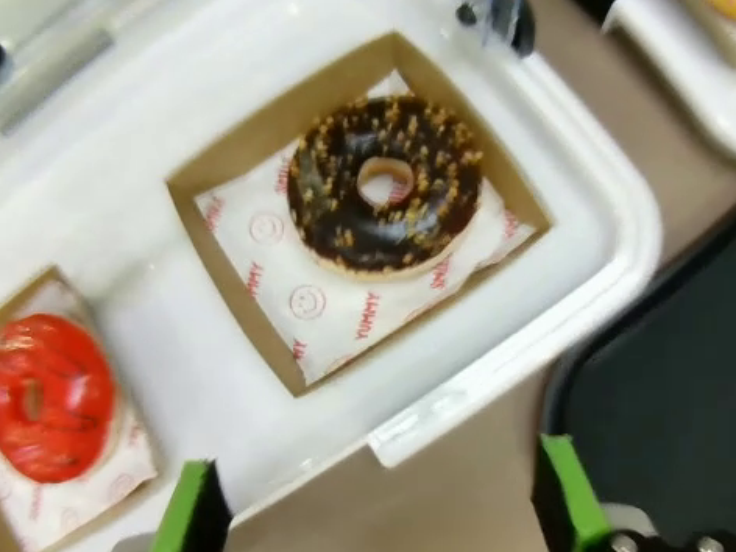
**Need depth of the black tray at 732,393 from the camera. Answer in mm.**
253

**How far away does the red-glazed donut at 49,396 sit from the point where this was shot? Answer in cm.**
25.3

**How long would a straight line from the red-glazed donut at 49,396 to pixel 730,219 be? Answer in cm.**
37.1

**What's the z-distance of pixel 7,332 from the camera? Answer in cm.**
26.5

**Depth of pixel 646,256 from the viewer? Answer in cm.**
25.0

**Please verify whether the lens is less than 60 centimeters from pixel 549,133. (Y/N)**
Y.

